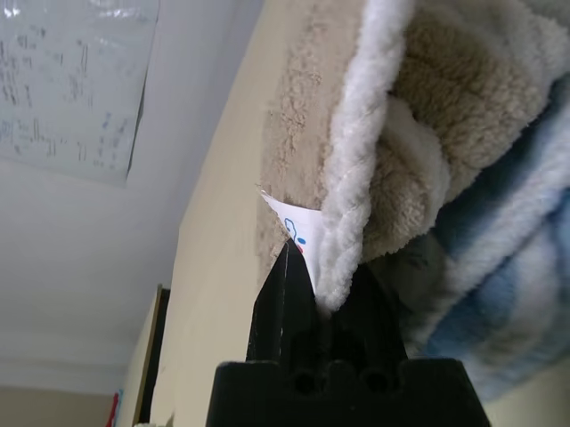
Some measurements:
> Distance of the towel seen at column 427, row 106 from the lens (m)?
0.106 m
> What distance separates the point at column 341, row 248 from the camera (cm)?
8.8 cm
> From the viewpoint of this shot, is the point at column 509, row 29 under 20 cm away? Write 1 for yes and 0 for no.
1
